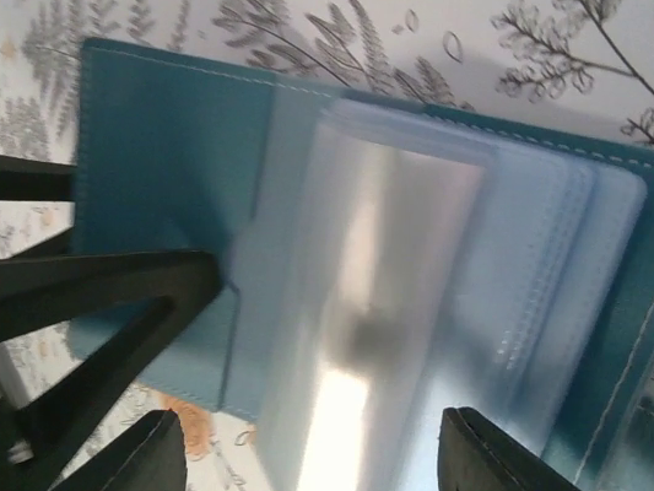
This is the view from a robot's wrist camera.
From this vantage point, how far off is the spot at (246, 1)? 15.7 cm.
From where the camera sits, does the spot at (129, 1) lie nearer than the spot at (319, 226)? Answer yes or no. No.
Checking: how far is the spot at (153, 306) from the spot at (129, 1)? 12.5 cm.
